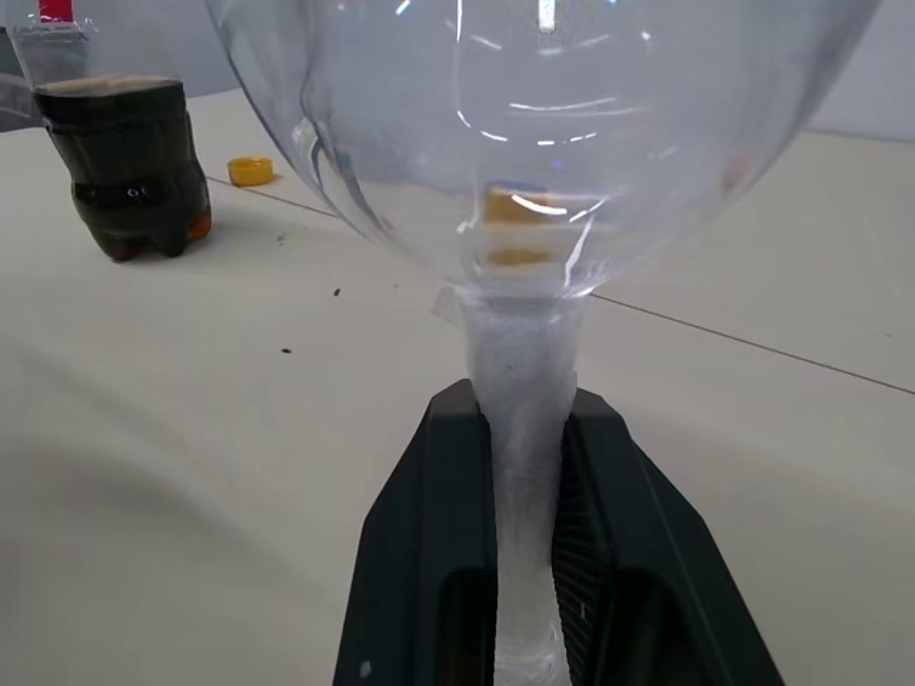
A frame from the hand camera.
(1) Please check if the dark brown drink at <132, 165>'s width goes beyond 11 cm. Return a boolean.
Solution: false
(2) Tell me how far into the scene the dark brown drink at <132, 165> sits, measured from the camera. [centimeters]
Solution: about 27.1 cm
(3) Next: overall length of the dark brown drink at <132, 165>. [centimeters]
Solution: about 8.8 cm
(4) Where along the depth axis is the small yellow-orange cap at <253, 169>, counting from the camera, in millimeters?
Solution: about 387 mm
